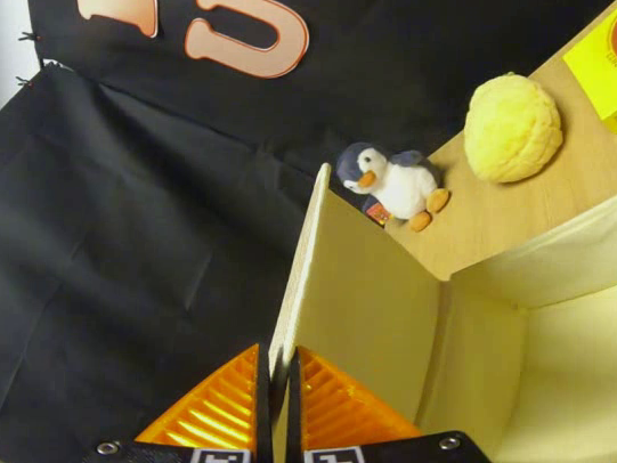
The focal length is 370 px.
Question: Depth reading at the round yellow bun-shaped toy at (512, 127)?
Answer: It's roughly 0.441 m from the lens.

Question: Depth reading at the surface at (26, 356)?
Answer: It's roughly 0.710 m from the lens.

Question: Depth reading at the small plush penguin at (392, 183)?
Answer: It's roughly 0.708 m from the lens.

